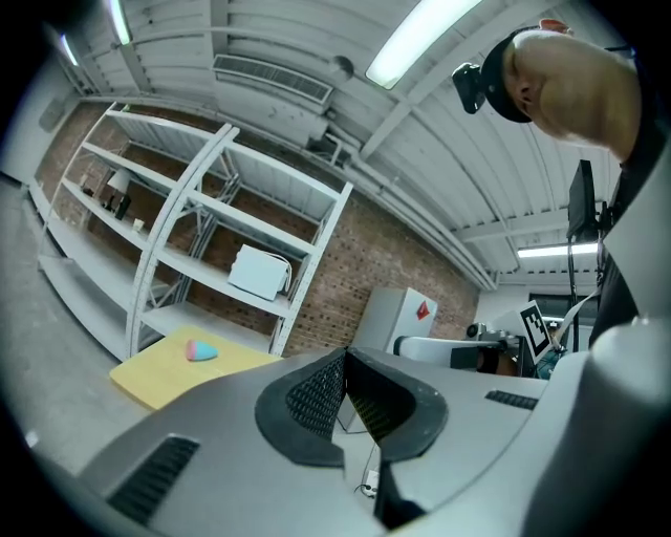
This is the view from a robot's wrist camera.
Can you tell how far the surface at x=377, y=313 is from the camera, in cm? roughly 158 cm
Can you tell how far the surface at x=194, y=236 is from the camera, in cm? roughly 121 cm
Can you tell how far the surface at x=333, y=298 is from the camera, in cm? roughly 177 cm
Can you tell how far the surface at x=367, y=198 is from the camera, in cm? roughly 199 cm
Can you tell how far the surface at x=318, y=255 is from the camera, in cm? roughly 101 cm
